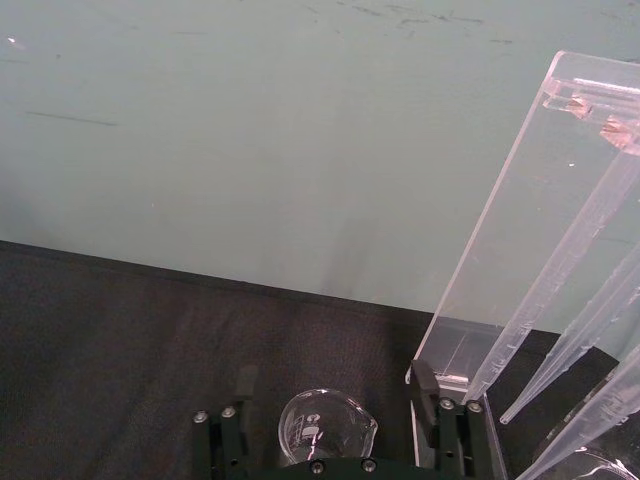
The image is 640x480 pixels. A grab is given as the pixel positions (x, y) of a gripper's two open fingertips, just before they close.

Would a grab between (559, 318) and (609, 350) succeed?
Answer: Yes

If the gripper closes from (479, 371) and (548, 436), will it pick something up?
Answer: No

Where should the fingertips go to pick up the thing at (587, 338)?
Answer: [[540, 324], [597, 382]]

